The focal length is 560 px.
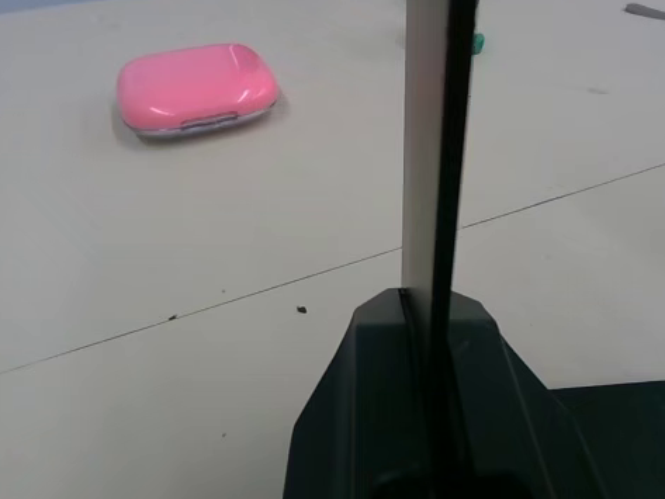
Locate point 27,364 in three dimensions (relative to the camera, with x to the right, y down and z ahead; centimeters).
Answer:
(-9.2, 3.5, 17.2)

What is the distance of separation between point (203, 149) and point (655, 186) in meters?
0.203

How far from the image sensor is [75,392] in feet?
0.534

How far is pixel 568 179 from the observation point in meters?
0.230

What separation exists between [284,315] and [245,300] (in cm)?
1.6

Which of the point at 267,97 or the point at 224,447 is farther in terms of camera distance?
the point at 267,97

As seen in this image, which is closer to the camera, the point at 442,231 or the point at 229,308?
the point at 442,231

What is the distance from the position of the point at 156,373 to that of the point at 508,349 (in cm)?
12.4

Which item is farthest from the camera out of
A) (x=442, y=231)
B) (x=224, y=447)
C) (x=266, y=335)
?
(x=266, y=335)

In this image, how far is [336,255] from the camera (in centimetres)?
20.2

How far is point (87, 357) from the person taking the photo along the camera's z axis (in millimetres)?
172

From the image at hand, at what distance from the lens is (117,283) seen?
19.8 centimetres

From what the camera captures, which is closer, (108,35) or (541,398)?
(541,398)

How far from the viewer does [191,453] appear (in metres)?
0.144

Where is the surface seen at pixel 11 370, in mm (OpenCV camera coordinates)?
(-96, 36, 171)

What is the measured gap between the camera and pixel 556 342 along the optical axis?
0.534 ft

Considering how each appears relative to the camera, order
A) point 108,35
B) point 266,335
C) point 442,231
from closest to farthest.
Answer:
point 442,231 → point 266,335 → point 108,35

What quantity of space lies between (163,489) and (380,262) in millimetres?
99

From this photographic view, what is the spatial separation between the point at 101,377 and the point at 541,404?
0.139 m

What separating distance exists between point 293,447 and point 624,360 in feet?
0.415

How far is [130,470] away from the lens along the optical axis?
0.141 metres

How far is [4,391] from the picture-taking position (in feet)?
0.540

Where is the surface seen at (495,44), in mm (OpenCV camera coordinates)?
(106, -134, 354)
